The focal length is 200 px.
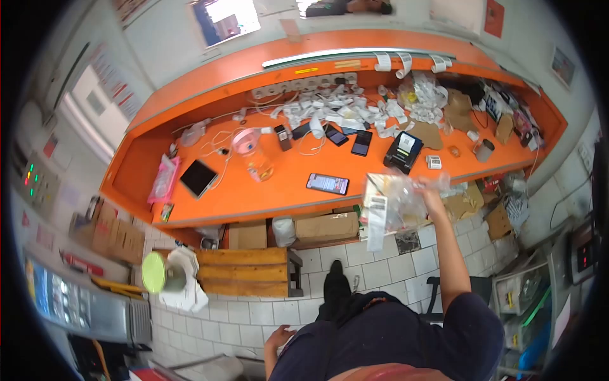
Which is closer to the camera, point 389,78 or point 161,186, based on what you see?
point 161,186

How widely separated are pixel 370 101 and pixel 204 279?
1.509m

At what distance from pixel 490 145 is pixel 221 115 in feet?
5.605

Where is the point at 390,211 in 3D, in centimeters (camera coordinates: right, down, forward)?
(24.6, 7.5, 55.5)

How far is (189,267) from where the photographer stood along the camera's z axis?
1.040 m

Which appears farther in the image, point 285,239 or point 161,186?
point 285,239

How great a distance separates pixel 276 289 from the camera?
3.085 ft

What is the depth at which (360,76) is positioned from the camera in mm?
1059

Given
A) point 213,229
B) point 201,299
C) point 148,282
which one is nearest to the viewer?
point 148,282

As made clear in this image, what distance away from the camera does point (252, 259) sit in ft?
3.486

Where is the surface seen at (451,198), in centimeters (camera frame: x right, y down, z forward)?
(99.7, 8.8, 111.1)

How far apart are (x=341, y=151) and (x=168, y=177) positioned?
102.8 cm

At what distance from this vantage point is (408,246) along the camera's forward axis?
134.9 centimetres

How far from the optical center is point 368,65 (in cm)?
67.3

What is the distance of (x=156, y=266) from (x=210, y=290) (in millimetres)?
373

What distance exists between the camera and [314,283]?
134.2 centimetres

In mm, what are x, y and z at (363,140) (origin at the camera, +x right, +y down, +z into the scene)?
(271, -229, 930)

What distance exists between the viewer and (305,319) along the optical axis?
1.191m

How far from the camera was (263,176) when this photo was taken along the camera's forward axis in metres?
0.855

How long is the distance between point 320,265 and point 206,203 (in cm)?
94.0

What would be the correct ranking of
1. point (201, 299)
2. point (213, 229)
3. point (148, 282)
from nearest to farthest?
1. point (148, 282)
2. point (201, 299)
3. point (213, 229)

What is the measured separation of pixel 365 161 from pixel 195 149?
1.032 metres
